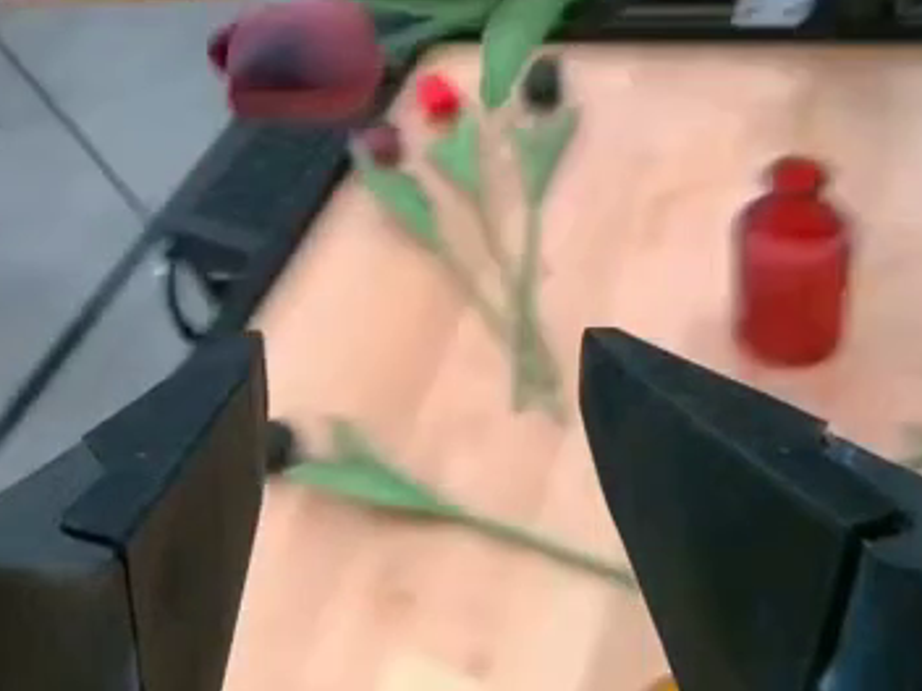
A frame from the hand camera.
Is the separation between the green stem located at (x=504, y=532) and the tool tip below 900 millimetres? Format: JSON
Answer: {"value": true}
